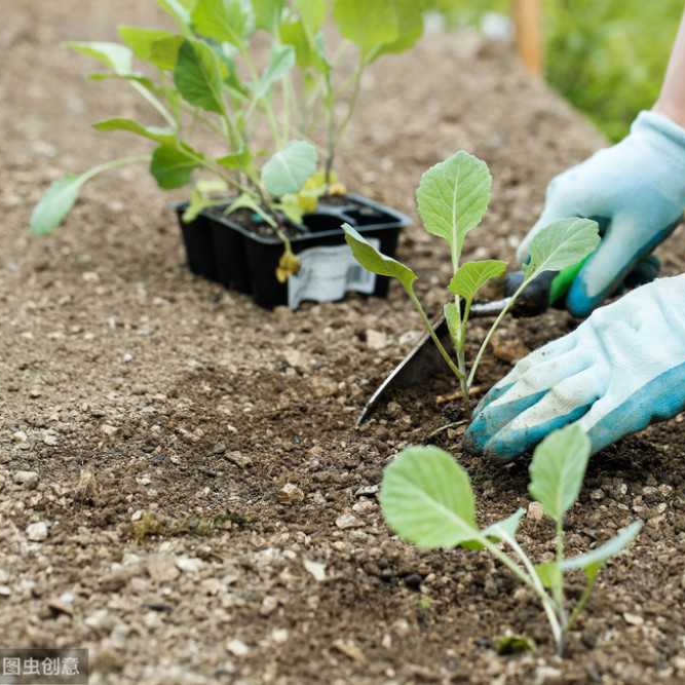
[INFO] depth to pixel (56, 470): 74.1 centimetres
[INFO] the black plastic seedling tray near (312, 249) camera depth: 93.9 centimetres
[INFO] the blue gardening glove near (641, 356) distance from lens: 75.3 centimetres
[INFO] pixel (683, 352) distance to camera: 75.1 centimetres
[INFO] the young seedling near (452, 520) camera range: 62.5 centimetres
